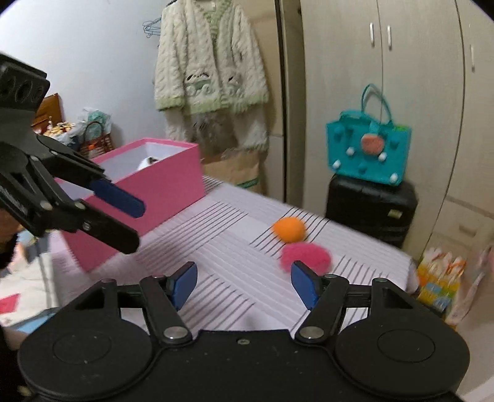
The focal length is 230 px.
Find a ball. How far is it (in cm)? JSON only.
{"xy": [289, 229], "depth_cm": 31.5}
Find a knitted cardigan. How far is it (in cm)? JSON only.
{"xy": [210, 74], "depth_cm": 90.4}
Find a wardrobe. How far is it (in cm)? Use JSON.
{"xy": [386, 77], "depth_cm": 64.4}
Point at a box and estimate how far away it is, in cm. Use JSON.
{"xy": [161, 182], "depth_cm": 36.8}
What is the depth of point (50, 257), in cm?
31.4
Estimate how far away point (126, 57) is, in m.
1.094
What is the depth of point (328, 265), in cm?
26.2
